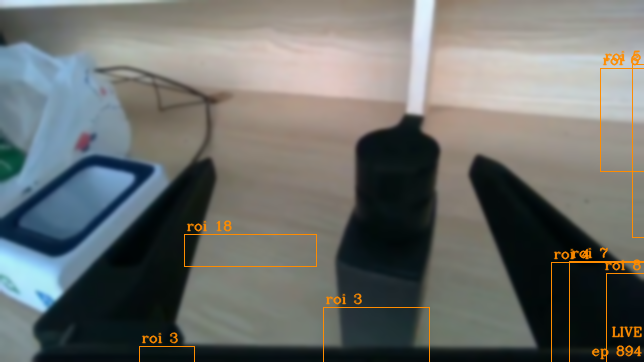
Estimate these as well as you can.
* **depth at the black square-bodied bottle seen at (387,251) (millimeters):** 128
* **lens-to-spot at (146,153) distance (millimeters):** 453
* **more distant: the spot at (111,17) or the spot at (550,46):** spot at (111,17)
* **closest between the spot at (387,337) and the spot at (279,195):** spot at (387,337)
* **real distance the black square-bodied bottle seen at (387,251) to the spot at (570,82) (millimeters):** 397
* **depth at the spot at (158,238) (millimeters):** 83
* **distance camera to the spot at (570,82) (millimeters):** 386
